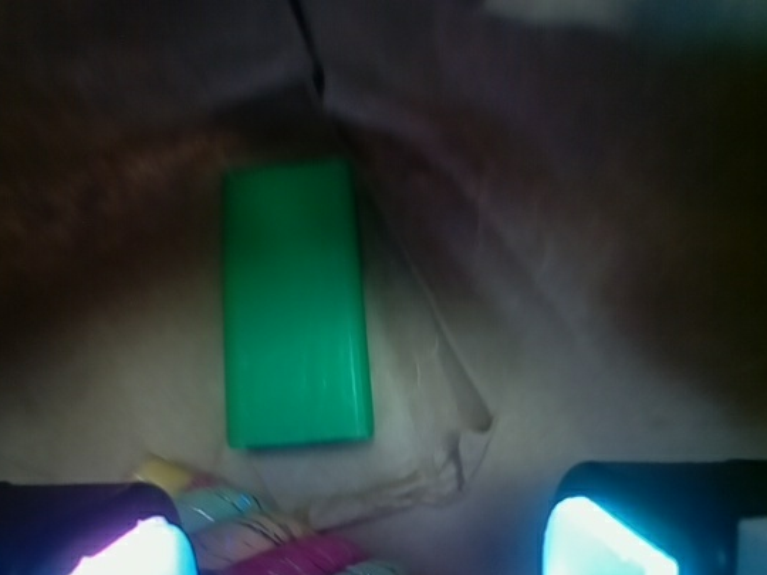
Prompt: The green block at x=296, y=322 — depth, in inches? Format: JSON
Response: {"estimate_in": 3.8}

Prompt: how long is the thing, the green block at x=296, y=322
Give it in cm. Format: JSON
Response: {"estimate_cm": 6.0}

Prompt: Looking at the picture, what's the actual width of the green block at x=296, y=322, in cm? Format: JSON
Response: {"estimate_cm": 2.9}

